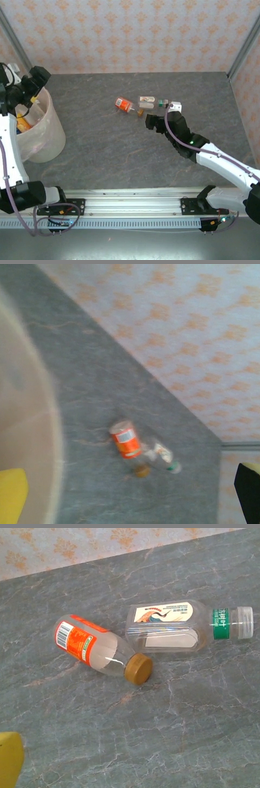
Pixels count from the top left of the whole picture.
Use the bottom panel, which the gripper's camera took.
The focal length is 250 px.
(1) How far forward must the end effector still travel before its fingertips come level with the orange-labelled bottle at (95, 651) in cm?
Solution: Roughly 22.5 centimetres.
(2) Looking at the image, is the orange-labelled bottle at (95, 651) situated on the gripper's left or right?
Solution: It's left for the orange-labelled bottle at (95, 651).
